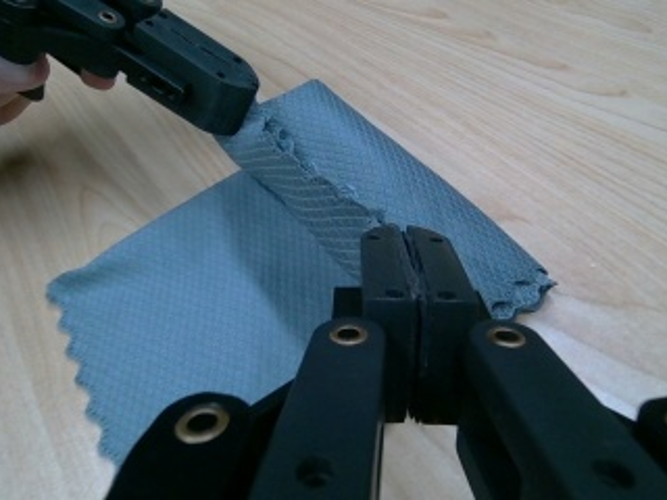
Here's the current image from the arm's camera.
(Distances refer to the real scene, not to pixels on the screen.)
* **the spot at pixel (x=196, y=246)–the spot at pixel (x=607, y=336) distance:** 15 centimeters.
* **camera-to-spot at pixel (x=19, y=321) distance:** 18 centimeters.
* **camera depth of the spot at pixel (x=505, y=294):** 14 centimeters.
* **camera depth of the spot at pixel (x=196, y=246):** 19 centimeters.
* **sensor-to-spot at pixel (x=84, y=88) distance:** 28 centimeters.
* **the spot at pixel (x=607, y=336) vs the spot at pixel (x=209, y=288) closest:** The spot at pixel (x=607, y=336).
* **camera-to-spot at pixel (x=470, y=380) distance:** 7 centimeters.
